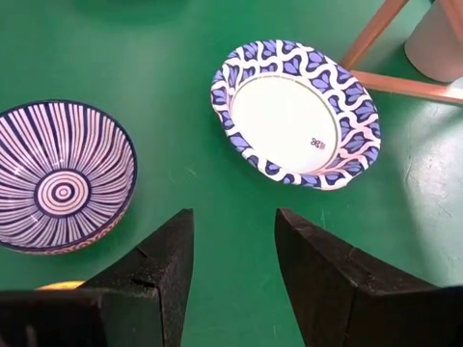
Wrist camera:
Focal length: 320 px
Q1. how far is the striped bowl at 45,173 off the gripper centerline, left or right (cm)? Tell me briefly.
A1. Just about 15.2 centimetres left.

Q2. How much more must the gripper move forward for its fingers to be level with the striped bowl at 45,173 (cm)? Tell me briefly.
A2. 15.1 centimetres ahead.

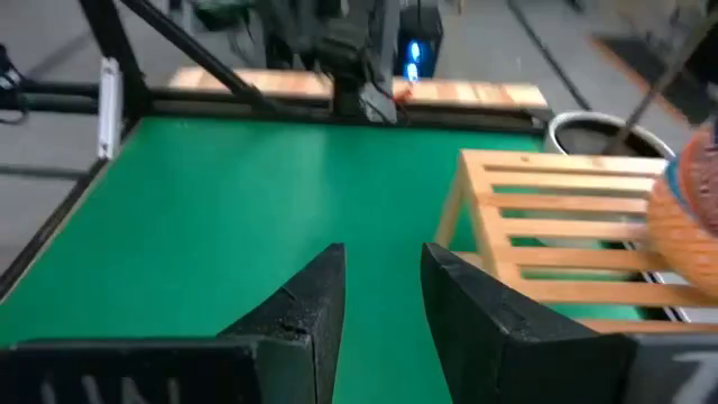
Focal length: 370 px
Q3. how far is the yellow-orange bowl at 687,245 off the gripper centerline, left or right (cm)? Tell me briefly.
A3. Just about 18.0 centimetres right.

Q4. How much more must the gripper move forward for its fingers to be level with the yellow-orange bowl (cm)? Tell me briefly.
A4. 9.3 centimetres ahead.

